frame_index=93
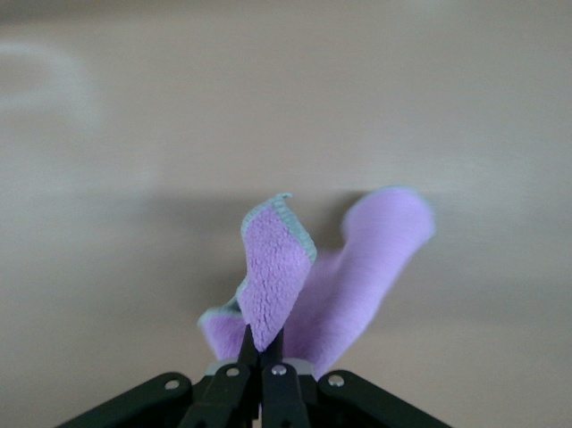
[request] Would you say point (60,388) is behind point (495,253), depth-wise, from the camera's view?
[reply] Yes.
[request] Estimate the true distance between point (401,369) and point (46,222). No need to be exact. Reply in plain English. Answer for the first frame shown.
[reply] The distance is about 15 inches.
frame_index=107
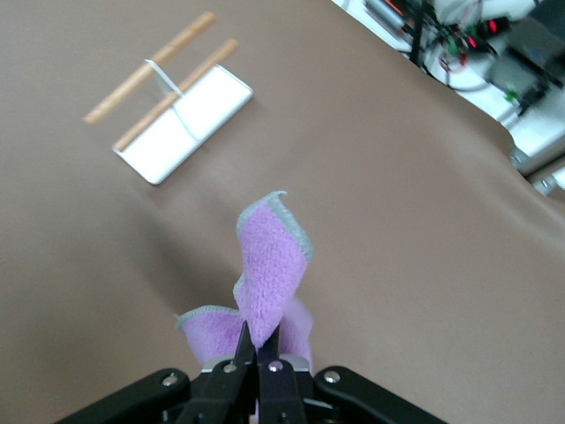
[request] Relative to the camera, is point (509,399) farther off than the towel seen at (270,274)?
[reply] Yes.
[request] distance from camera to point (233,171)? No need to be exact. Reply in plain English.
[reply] Roughly 23 inches.
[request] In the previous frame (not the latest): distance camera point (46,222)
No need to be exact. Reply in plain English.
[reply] I'd say 14 inches.
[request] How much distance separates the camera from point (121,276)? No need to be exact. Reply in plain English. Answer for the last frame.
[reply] Looks like 21 inches.
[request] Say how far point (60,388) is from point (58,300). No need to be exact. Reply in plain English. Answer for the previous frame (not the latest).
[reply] I get 4 inches.
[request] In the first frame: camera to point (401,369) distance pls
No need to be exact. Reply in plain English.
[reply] Its depth is about 13 inches.
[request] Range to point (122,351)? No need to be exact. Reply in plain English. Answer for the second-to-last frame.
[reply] It's 14 inches away.
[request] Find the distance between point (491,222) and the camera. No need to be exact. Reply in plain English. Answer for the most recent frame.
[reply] Approximately 21 inches.
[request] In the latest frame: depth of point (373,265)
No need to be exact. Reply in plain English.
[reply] Somewhere near 21 inches.
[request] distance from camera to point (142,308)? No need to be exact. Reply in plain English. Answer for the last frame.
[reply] I'd estimate 20 inches.
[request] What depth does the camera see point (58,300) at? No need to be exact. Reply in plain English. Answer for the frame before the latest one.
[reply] About 14 inches.
